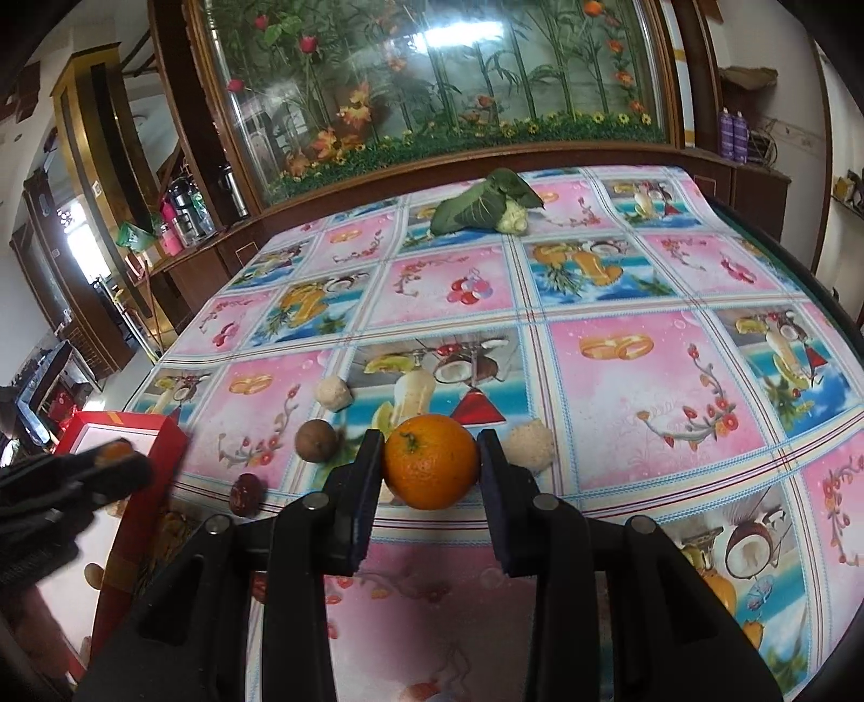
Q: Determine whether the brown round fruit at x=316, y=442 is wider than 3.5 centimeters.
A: No
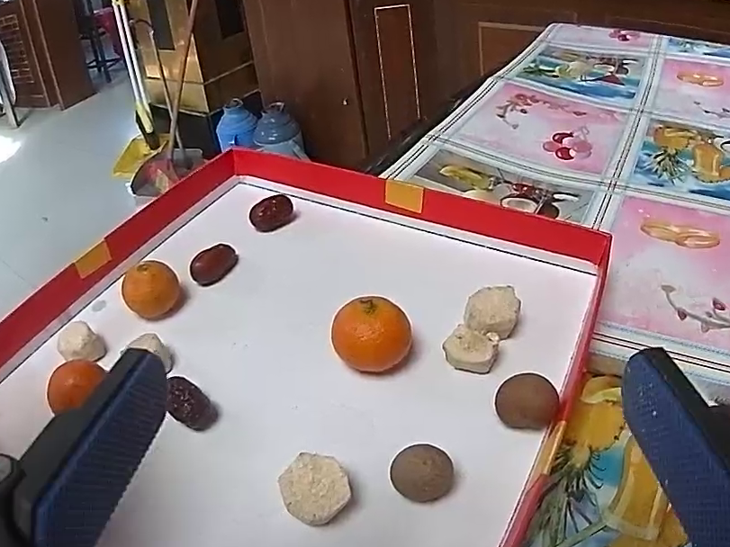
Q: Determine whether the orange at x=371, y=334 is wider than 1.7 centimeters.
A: Yes
